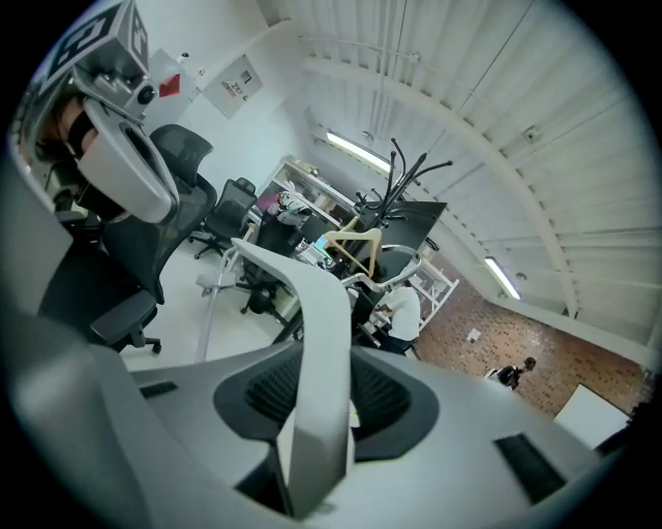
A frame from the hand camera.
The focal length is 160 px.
The estimated depth of pixel (399, 350) from the camera is 4.9 feet.
The camera is separated from pixel (268, 290) by 5.5 feet.
Between pixel (425, 340) and pixel (243, 174), the one that lies farther from the camera is pixel (425, 340).
In camera coordinates, pixel (467, 272) has a depth of 9.3 feet.
Looking at pixel (410, 159) and pixel (208, 206), the camera sits closer to pixel (208, 206).
As the crow flies, pixel (243, 174) to pixel (399, 350) is 10.5 feet.
